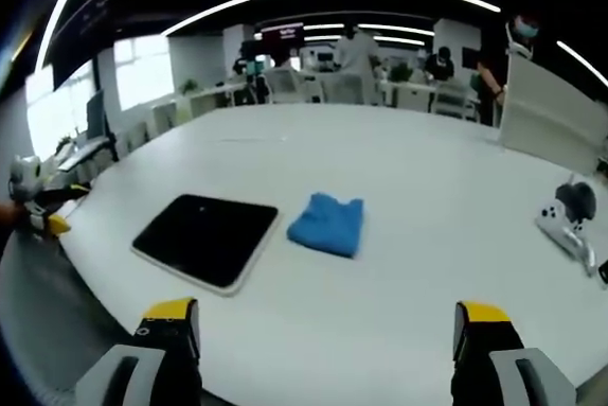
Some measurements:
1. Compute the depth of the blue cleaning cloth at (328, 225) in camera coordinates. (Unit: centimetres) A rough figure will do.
Approx. 29 cm
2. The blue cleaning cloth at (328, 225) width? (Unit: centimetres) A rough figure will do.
Approx. 9 cm
